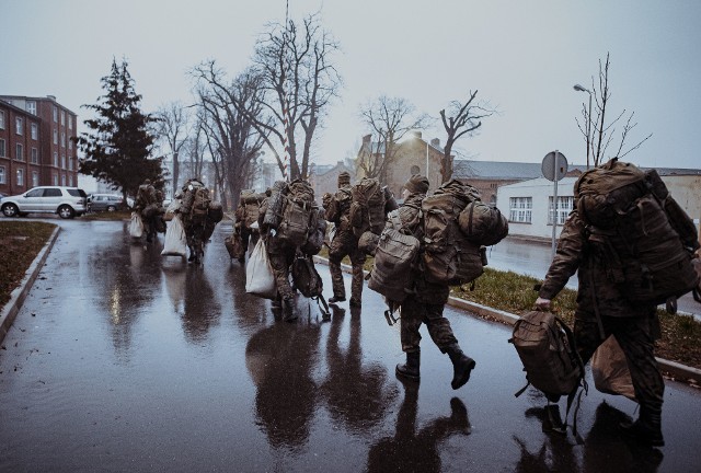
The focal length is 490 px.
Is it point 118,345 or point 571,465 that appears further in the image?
point 118,345

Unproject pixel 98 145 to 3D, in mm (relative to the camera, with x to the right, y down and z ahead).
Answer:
(-19515, -7069, 37969)

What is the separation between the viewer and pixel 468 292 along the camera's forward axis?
8727 mm

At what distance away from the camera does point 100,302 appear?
780 centimetres

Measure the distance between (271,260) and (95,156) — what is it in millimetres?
36449

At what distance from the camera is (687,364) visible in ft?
16.5

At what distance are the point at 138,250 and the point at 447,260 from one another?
12.8m

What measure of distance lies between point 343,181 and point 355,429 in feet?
18.6

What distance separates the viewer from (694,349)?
5.46 metres

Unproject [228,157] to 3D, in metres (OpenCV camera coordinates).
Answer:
(-10.67, -6.94, 42.91)

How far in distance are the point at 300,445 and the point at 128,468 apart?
43.4 inches

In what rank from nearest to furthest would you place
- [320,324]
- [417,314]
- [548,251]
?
1. [417,314]
2. [320,324]
3. [548,251]

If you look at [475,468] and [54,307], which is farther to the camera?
[54,307]

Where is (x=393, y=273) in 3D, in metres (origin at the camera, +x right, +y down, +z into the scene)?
(0.37, 0.32, 4.25)

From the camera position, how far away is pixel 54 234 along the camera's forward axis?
17969 millimetres

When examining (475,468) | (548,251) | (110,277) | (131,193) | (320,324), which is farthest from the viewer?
(131,193)

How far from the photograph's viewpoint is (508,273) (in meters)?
11.1

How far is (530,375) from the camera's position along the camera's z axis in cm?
362

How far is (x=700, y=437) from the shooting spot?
3689 millimetres

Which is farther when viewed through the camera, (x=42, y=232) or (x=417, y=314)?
(x=42, y=232)

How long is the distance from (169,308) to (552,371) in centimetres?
588

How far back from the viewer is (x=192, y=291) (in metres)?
8.95

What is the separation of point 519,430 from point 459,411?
0.51 meters
